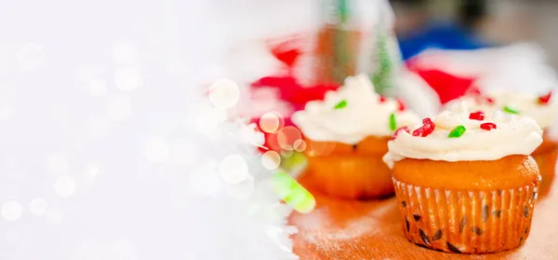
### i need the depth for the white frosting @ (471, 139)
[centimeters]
46.7 centimeters

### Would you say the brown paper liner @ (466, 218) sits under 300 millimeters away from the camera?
nope

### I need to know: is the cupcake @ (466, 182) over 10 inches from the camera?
yep

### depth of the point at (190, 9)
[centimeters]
47.5 centimeters

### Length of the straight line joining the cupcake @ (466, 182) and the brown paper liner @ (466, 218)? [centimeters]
1.8 centimeters

